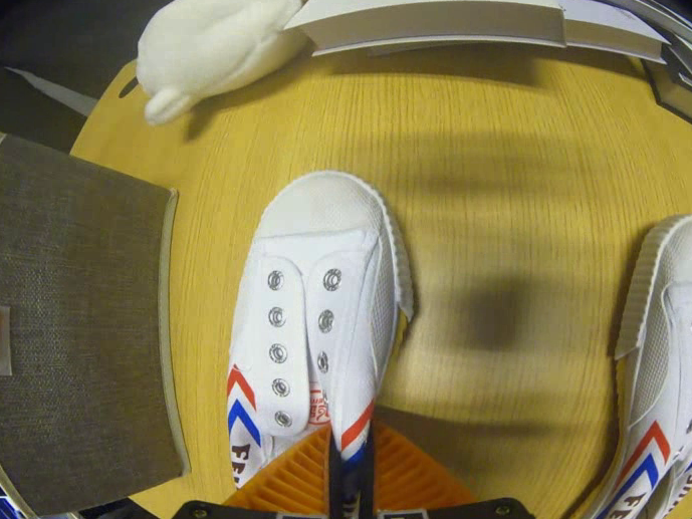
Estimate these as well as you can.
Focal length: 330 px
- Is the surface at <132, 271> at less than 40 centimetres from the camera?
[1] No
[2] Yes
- 2
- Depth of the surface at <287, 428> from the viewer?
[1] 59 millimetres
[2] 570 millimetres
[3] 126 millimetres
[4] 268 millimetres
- 3
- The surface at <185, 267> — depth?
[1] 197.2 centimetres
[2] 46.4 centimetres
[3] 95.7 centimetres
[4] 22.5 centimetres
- 4
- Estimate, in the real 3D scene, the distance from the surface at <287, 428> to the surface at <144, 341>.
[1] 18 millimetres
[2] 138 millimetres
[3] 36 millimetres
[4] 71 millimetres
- 2
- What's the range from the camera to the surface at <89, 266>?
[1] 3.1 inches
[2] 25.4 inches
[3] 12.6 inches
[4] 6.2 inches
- 4
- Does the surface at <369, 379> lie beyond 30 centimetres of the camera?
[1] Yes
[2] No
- 2
